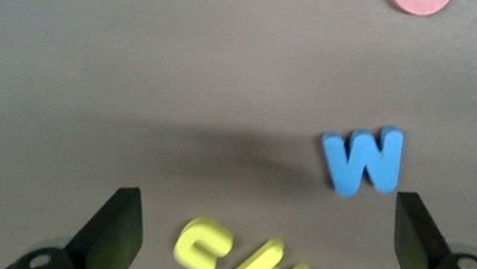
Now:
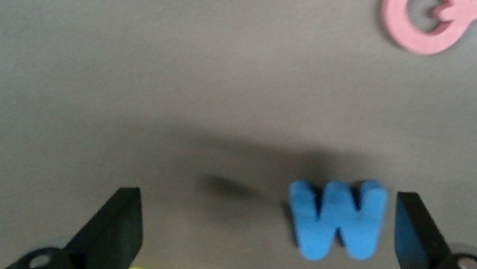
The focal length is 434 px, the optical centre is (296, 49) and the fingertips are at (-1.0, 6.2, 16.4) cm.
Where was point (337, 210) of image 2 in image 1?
[364, 152]
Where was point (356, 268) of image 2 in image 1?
[383, 200]
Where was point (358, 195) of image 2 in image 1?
[379, 138]
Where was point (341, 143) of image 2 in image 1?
[361, 97]
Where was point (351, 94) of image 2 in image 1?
[365, 54]
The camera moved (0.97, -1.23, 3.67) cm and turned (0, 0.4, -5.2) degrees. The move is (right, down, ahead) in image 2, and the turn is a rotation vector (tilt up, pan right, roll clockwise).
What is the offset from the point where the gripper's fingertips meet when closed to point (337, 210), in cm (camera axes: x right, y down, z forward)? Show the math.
In image 1: (364, 152)
Lens distortion: small
Without the rotation = (364, 152) rotated by (0, -0.4, 5.2) degrees = (351, 157)
Parallax in y = 157 - 210 = -53 px
Pixels from centre = 157 - 49 = 108 px
Depth = (focal length * move down - pixels from centre * move ahead) / parallax = (434 * (-1.23) - 108 * 3.67) / (-53) = (-533.82 - 396.36) / (-53) = -930.18 / (-53) = 17.6 cm
Right of the camera = (x - centre x) * depth / focal length = (337 - 296) * 17.6 / 434 = 1.7 cm
Down from the camera = (y - centre y) * depth / focal length = (210 - 49) * 17.6 / 434 = 6.5 cm
From the fingertips = (right, down, depth) - fingertips = (1.7, 6.5, 17.6) - (-1.0, 6.2, 16.4) = (2.7, 0.3, 1.2) cm
Would closing now pinch that exact spot? maybe
